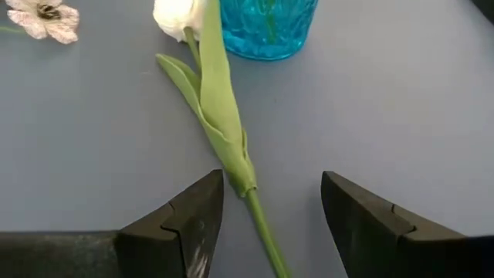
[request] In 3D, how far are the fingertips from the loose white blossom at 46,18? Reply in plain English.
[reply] That's about 0.154m.
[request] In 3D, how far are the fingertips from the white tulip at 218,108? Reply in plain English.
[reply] That's about 0.041m.
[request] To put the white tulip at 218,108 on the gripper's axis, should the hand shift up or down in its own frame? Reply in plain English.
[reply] It's up in the gripper's frame.
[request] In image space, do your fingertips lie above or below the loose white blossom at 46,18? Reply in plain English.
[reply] In the photo, the fingertips are below the loose white blossom at 46,18.
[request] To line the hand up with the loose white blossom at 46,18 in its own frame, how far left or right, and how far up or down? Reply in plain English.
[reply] It's 0.125m to the left and 0.071m up.
